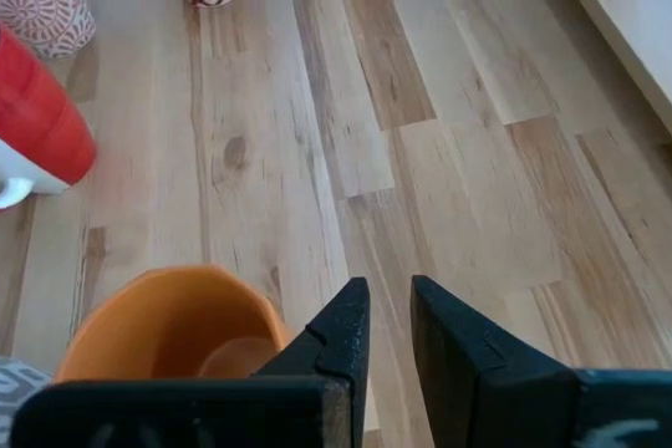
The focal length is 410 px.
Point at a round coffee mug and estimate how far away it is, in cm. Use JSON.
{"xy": [186, 325], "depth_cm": 20.1}
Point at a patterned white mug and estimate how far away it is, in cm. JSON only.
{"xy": [52, 24], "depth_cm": 34.1}
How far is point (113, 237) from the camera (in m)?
0.284
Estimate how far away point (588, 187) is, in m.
0.266
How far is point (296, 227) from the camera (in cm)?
27.5
